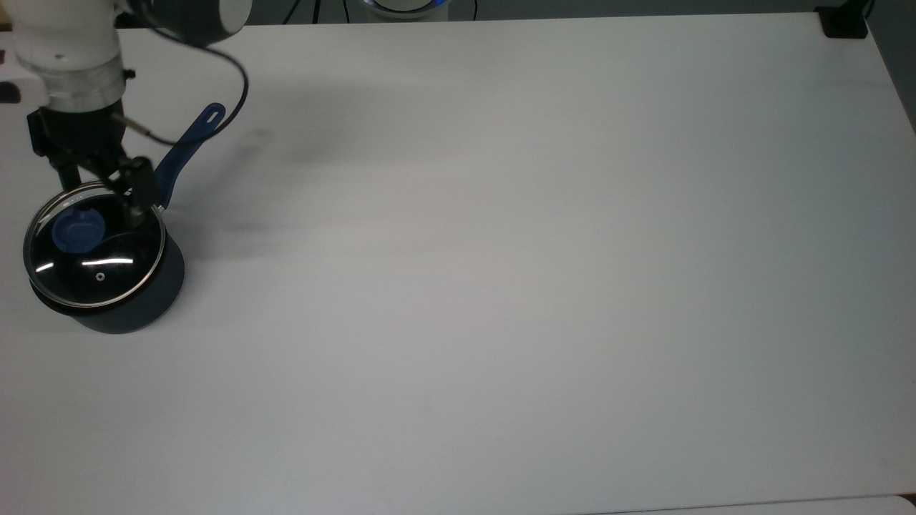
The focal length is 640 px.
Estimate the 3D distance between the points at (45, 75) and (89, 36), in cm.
5.5
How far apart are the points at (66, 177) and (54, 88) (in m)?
0.189
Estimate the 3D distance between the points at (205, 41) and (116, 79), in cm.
9.1
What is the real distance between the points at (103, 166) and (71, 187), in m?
0.106
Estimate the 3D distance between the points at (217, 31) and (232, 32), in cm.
1.8
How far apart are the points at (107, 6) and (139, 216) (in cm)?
24.8
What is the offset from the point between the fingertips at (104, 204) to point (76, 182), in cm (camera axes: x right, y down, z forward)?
-3.4, -2.6, 0.4
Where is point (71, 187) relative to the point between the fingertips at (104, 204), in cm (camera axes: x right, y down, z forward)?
-3.8, -2.0, -0.1
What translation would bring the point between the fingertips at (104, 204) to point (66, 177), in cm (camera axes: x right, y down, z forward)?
-3.4, -2.9, -1.6
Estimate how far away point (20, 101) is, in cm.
57.9
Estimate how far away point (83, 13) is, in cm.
53.4
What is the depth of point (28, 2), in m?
0.511
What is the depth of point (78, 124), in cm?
61.3
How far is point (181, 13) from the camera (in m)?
0.571
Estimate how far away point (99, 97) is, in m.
0.598
